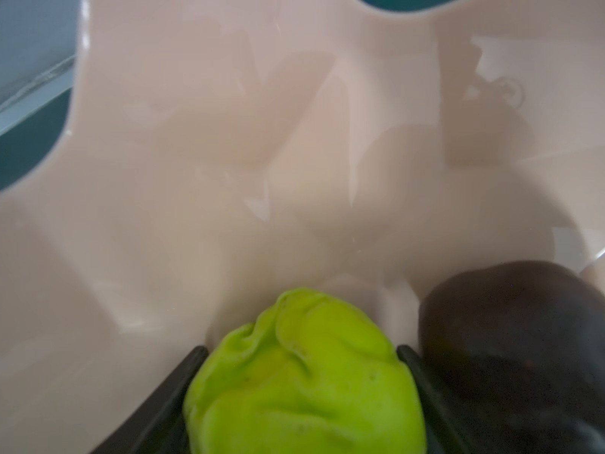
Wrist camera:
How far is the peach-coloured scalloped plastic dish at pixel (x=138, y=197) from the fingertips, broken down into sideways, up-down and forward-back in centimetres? 4.9 cm to the left, 5.9 cm up, 1.2 cm forward
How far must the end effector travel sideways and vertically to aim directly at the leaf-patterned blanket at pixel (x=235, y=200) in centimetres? not in view
